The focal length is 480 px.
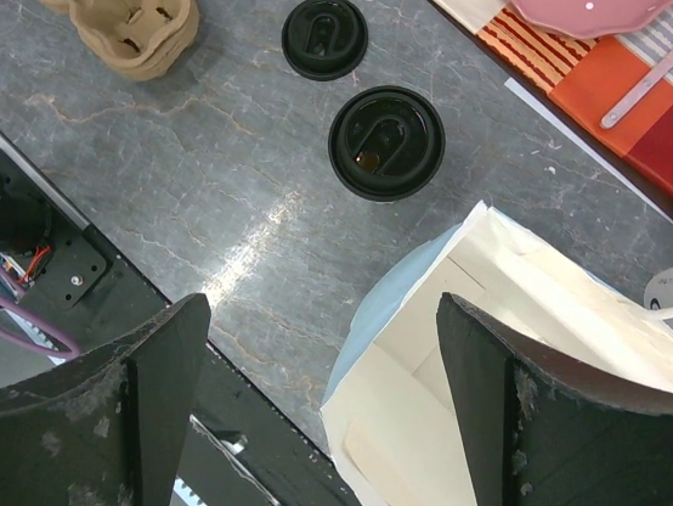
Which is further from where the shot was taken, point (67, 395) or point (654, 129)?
point (654, 129)

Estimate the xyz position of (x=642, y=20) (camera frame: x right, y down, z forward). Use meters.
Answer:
(0.287, -0.218, 0.440)

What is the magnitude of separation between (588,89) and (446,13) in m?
0.16

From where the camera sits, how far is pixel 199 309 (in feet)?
0.46

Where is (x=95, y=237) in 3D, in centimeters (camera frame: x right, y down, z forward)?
(-25.5, -1.6, 49.6)

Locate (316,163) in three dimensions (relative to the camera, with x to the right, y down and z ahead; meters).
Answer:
(-0.020, -0.091, 0.480)

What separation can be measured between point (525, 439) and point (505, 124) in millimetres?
432

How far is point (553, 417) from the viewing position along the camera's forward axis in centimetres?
7.5

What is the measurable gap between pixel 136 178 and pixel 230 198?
10.6cm

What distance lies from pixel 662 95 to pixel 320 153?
1.093 feet

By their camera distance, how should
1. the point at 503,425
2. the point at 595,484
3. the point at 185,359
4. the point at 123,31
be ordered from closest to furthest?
the point at 595,484, the point at 503,425, the point at 185,359, the point at 123,31

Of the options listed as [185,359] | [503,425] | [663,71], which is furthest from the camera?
[663,71]

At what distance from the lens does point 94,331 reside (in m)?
0.49

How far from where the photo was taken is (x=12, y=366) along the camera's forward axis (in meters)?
0.49

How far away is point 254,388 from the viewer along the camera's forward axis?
47.3cm

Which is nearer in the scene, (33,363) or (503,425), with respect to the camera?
(503,425)

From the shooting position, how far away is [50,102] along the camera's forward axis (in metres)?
0.51

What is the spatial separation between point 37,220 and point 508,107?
0.48 m

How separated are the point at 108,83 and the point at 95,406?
1.709 feet

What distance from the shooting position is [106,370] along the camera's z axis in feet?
0.28

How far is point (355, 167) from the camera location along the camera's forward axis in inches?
13.73

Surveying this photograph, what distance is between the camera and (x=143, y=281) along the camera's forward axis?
48.8cm

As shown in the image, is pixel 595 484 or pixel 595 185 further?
pixel 595 185
